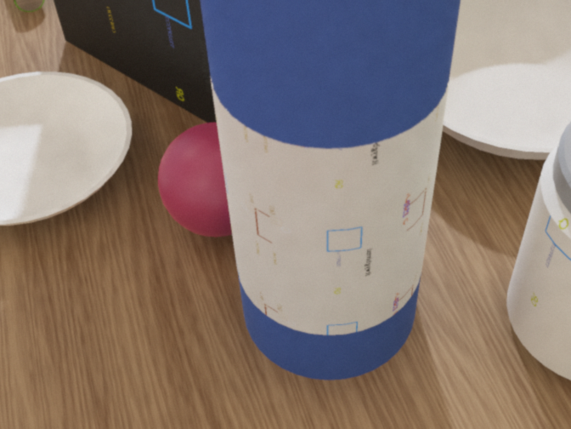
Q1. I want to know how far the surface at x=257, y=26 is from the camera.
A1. 0.244m

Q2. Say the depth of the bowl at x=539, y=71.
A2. 0.525m

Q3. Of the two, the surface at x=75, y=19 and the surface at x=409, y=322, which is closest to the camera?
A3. the surface at x=409, y=322

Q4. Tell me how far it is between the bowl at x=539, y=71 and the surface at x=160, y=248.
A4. 0.270m

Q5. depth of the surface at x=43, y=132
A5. 0.505m

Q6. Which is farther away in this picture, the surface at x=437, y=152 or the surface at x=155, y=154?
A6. the surface at x=155, y=154

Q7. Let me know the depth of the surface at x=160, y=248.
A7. 0.447m

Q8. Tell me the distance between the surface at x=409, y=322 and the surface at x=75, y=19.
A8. 0.305m

